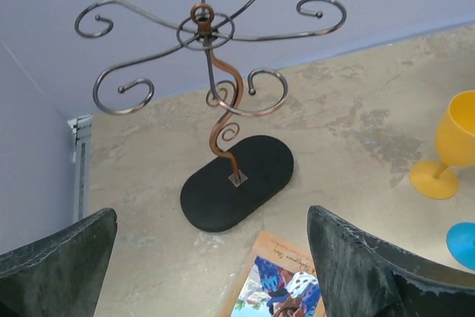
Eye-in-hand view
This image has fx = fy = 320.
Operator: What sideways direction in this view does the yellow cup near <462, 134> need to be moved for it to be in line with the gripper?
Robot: Left
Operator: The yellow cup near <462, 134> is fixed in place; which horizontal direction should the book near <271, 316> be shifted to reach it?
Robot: Right
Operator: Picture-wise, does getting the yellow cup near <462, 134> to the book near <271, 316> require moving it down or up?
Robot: Down
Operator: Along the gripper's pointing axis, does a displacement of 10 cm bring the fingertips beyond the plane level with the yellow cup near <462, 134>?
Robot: No
